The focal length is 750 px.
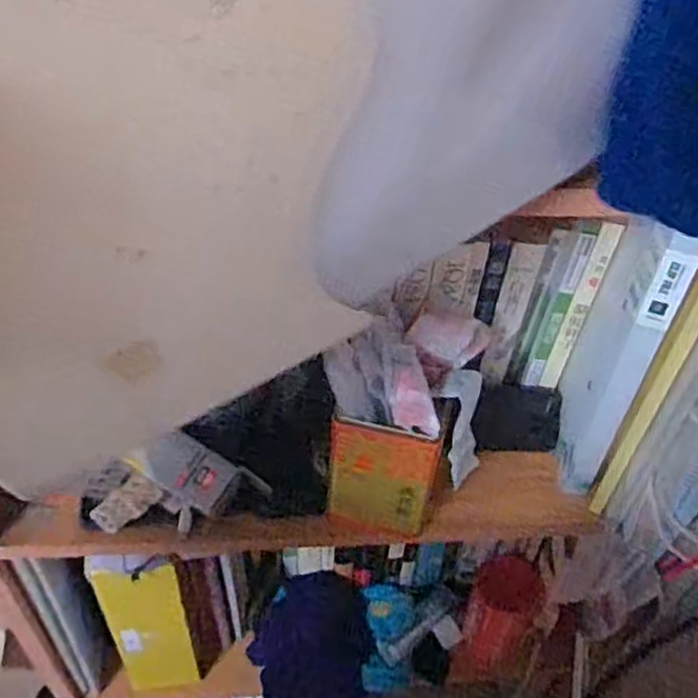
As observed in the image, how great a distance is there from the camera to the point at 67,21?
148 millimetres

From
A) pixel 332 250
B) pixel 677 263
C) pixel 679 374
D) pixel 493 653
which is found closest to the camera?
pixel 332 250

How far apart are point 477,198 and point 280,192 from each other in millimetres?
119

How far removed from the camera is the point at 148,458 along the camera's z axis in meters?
0.574

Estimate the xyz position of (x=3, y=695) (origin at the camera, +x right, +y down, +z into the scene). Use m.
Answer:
(-0.658, 0.661, 1.499)

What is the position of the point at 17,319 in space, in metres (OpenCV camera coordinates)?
(-0.092, -0.008, 0.215)

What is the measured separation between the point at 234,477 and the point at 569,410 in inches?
11.06

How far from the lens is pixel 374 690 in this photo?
2.884 feet

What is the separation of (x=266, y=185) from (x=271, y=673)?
793 millimetres

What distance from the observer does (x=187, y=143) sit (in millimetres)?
192

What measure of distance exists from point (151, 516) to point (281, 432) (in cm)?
12.7

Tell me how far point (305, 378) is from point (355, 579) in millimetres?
416

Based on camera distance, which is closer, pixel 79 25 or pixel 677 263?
pixel 79 25

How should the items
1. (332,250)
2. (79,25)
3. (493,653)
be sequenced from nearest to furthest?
(79,25)
(332,250)
(493,653)

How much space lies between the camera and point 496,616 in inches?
34.43

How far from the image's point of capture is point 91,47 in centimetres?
15.6

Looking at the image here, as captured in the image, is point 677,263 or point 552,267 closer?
point 677,263

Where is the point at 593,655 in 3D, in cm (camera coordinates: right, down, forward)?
(27.3, 34.2, 84.0)

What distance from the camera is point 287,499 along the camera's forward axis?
60.5 centimetres

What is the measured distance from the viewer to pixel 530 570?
2.786ft

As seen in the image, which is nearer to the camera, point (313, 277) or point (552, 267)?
point (313, 277)

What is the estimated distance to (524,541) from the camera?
85.2 centimetres

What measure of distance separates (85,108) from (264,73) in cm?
4.3
